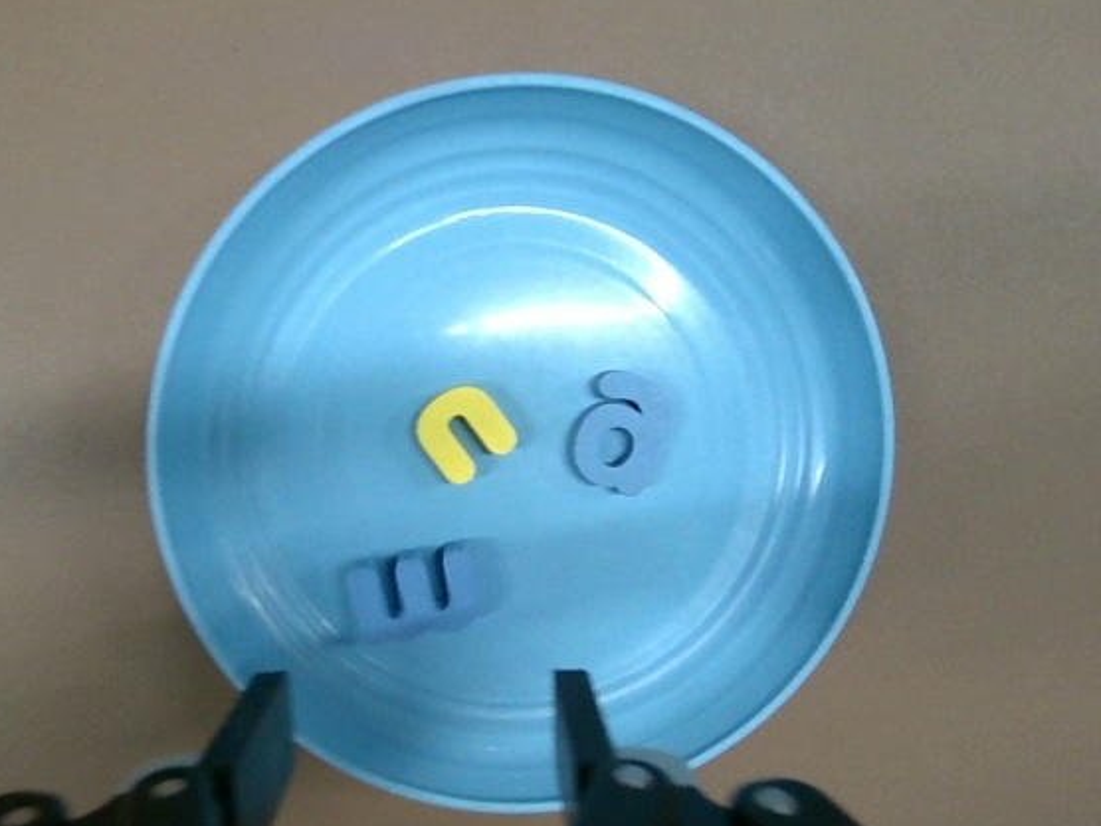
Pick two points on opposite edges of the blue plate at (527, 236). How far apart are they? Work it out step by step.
Actual size ≈ 19.4 cm
Opposite edges: (163, 546), (876, 331)
Size in the image = √((876 - 163)² + (546 - 331)²) = 745 px
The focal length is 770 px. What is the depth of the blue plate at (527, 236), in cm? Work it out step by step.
Distance = focal length · actual size / size in the image = 770 · 19.4 / 745 = 20.1 cm
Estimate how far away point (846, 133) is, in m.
0.219
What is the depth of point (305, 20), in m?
0.211
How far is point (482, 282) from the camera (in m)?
0.215
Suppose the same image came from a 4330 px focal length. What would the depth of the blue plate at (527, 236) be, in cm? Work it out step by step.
Distance = focal length · actual size / size in the image = 4330 · 19.4 / 745 = 112.8 cm
